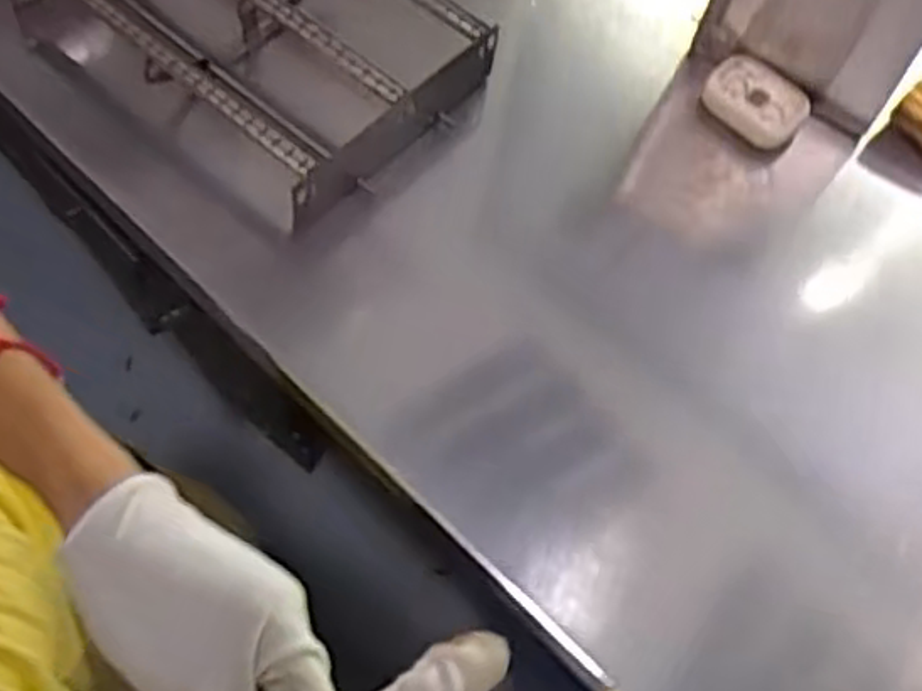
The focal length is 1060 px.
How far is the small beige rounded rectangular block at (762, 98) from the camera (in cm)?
79.1
